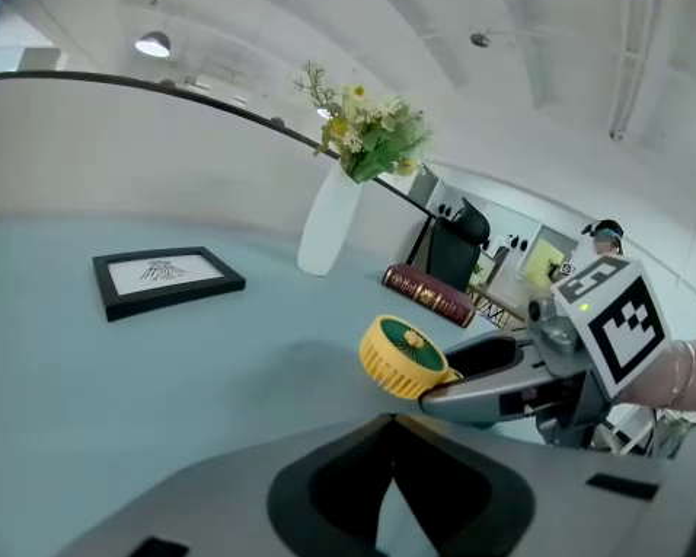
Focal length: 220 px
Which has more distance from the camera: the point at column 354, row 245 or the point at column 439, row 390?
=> point at column 354, row 245
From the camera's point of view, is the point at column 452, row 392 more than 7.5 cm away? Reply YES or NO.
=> YES
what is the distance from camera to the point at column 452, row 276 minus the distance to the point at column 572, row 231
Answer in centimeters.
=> -171.4
